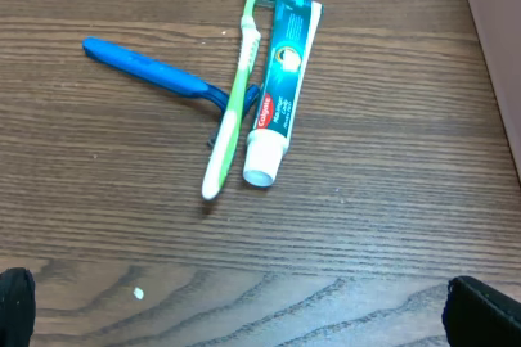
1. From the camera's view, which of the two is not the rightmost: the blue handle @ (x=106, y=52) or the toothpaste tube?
The blue handle
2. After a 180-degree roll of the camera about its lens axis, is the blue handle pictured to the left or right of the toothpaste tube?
Right
